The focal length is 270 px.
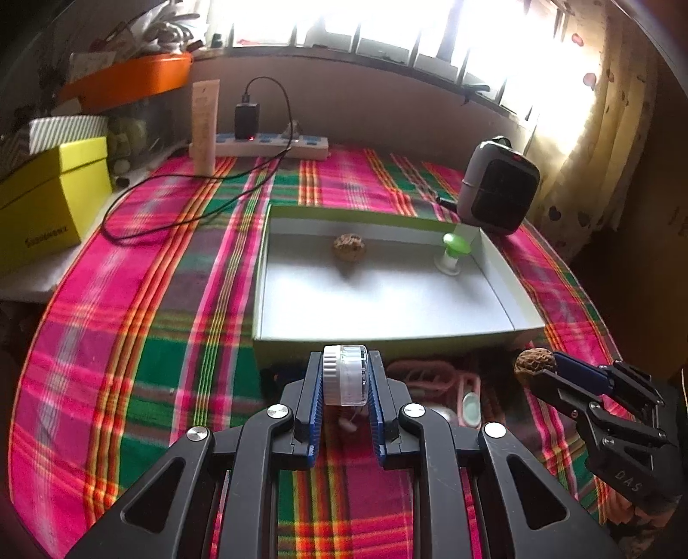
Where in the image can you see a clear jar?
[345, 374]

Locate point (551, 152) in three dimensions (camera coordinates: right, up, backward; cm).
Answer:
(61.9, 41.6, -52.4)

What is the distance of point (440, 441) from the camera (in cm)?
6.3

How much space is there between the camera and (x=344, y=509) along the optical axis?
4.38 inches

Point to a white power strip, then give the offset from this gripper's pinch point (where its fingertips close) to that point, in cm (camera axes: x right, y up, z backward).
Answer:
(274, 144), offset (-11.7, 28.6, -25.9)

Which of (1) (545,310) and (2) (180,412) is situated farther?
(1) (545,310)

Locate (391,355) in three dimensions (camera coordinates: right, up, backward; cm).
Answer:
(3.0, -4.1, -16.5)

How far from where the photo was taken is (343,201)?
0.324 m

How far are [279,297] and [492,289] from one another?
223 mm

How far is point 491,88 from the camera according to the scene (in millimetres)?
476

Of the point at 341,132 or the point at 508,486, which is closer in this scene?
the point at 508,486

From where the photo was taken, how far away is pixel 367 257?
0.253m

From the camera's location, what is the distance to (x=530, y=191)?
11.72 inches

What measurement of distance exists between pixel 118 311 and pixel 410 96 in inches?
26.20

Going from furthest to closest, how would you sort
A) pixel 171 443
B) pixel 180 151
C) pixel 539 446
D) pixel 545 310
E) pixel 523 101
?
pixel 523 101
pixel 180 151
pixel 545 310
pixel 539 446
pixel 171 443

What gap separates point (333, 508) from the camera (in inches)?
4.37

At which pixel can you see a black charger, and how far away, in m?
[247, 121], 0.371 m

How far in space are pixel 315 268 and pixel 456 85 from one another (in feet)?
2.055

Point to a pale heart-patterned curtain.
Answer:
(602, 128)

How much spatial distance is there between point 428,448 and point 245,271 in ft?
0.650

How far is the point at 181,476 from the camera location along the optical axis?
4.6 centimetres
